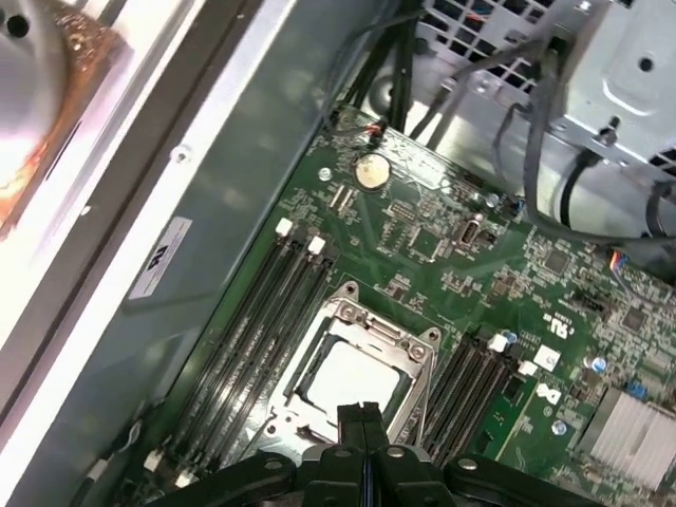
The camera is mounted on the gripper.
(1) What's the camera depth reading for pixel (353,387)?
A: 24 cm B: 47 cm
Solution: A
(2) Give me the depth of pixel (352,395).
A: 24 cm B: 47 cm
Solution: A
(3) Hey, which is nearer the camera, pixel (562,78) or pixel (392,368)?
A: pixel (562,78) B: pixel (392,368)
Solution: A
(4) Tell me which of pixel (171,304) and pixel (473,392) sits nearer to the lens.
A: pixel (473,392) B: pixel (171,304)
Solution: B
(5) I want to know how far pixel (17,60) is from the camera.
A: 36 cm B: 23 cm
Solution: B
